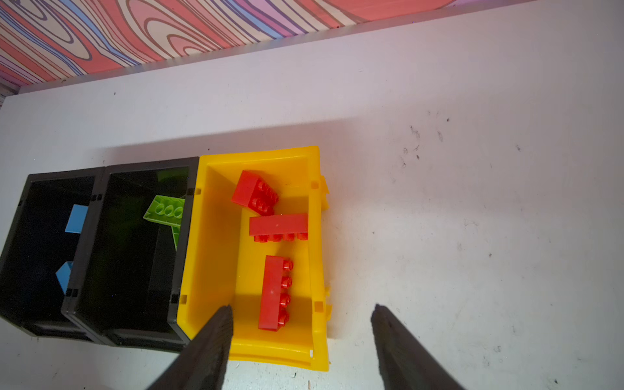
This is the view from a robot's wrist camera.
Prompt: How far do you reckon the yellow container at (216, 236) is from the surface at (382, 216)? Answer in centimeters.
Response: About 17.8 cm.

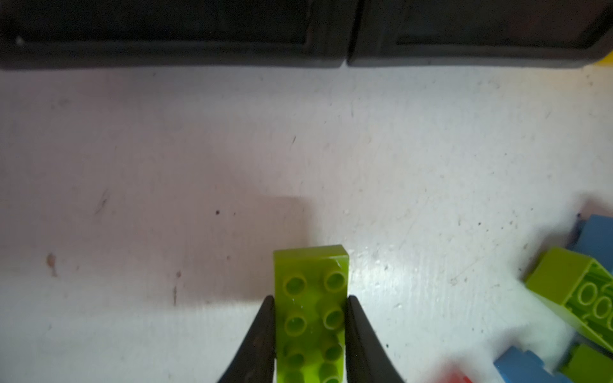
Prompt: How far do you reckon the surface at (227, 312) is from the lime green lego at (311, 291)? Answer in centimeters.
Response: About 6.1 cm.

